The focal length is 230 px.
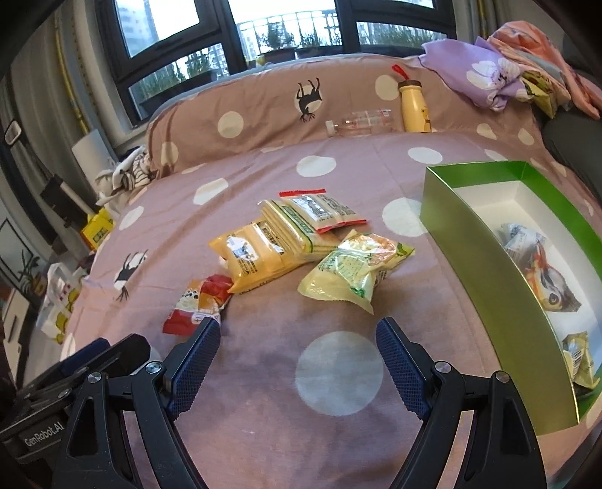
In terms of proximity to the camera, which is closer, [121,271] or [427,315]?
[427,315]

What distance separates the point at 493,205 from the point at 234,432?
402 millimetres

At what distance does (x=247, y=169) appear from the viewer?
0.415 metres

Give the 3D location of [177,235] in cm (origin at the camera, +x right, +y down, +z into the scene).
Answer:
(-18.3, -3.3, 31.5)

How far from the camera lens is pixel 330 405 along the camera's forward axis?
14.5 cm

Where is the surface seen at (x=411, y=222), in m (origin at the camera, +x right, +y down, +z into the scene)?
(0.134, -0.040, 0.251)

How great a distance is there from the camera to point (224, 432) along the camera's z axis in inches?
5.47

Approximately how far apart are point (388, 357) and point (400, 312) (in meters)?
0.102

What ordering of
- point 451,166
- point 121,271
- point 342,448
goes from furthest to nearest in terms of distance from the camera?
point 121,271, point 451,166, point 342,448

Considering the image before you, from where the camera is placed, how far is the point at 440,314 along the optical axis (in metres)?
0.172

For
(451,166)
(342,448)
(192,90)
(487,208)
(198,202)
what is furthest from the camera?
(192,90)

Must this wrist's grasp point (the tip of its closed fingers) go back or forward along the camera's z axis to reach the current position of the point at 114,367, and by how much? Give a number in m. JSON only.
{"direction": "back", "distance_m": 0.047}

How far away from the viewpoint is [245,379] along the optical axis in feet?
0.559

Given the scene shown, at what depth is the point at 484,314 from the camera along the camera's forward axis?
14.9cm

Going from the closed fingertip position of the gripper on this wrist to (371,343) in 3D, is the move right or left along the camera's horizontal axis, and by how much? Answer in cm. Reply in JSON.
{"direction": "right", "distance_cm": 5.7}

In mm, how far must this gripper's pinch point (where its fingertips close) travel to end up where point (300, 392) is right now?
72

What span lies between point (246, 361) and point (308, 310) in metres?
0.072

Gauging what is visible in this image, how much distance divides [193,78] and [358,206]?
122.5 centimetres

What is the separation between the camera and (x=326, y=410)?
0.467 ft

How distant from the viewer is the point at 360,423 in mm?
130

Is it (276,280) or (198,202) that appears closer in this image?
(276,280)

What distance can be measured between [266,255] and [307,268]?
4.5cm

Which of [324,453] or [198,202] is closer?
[324,453]

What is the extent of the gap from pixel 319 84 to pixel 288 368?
22.51 inches

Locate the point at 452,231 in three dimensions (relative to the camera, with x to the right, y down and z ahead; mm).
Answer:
(146, -24, 185)

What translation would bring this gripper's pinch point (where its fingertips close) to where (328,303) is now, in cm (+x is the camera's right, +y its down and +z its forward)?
(2.5, 0.5, 7.7)

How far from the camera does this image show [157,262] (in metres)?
0.288
